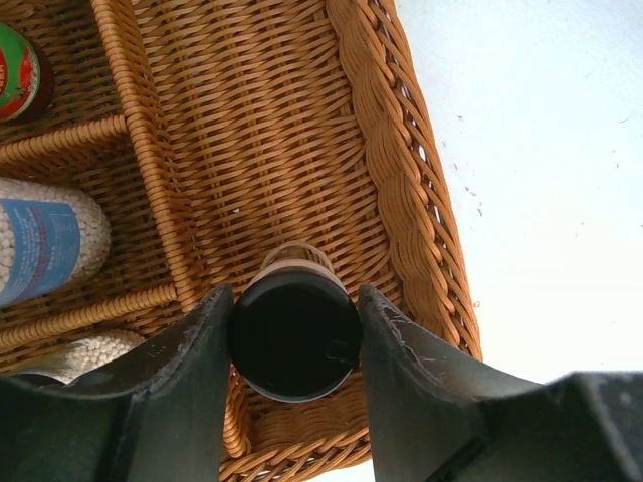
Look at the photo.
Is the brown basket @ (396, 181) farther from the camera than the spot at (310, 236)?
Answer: No.
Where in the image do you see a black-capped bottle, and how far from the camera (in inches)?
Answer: (293, 346), 5.1 in
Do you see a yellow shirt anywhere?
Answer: No.
